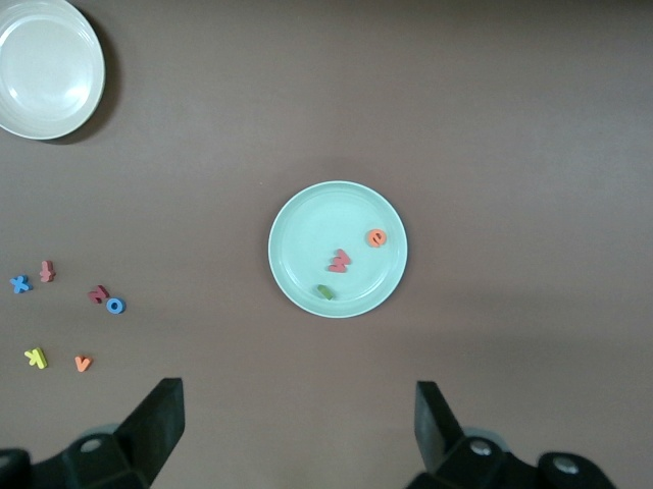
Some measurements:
<question>depth of pixel (232, 148)
Use centimetres.</question>
<answer>Approximately 58 centimetres.</answer>
<question>i need the depth for pixel (120, 273)
Use centimetres.</question>
<answer>Somewhere near 61 centimetres.</answer>
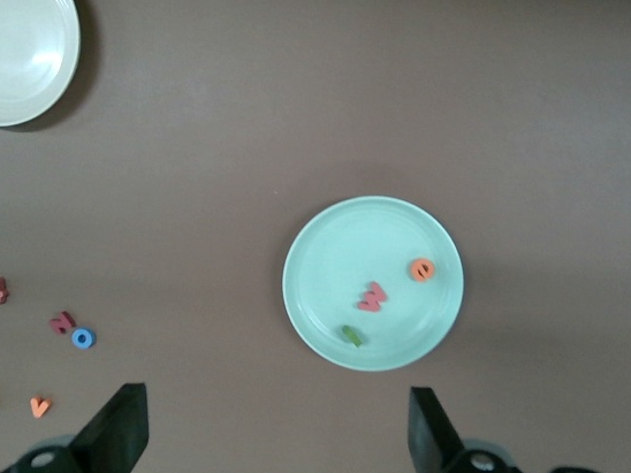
<question>depth of pixel (403, 321)
Use centimetres.</question>
<answer>Approximately 52 centimetres.</answer>
<question>i need the depth for pixel (265, 76)
Use centimetres.</question>
<answer>Somewhere near 49 centimetres.</answer>
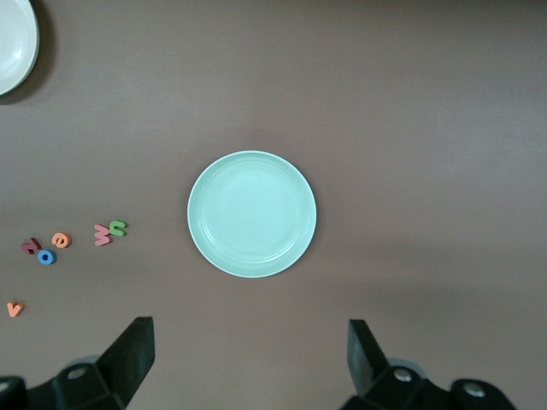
<question>depth of pixel (122, 77)
Use centimetres.</question>
<answer>Approximately 51 centimetres.</answer>
<question>i need the depth for pixel (414, 32)
Use centimetres.</question>
<answer>Somewhere near 49 centimetres.</answer>
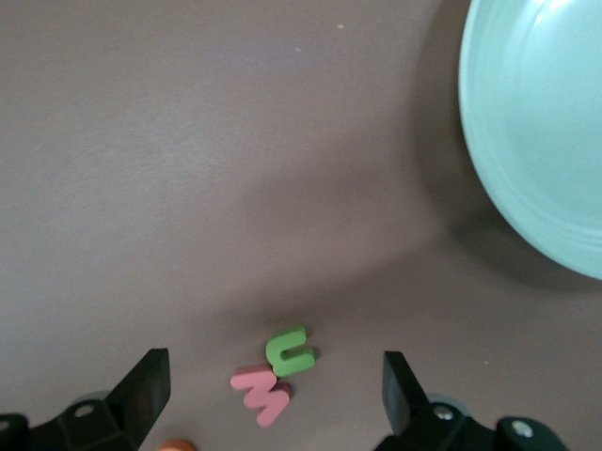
<question>depth of pixel (426, 23)
Use centimetres.</question>
<answer>Approximately 18 centimetres.</answer>
<question>i need the depth for pixel (45, 137)
Use centimetres.</question>
<answer>Somewhere near 19 centimetres.</answer>
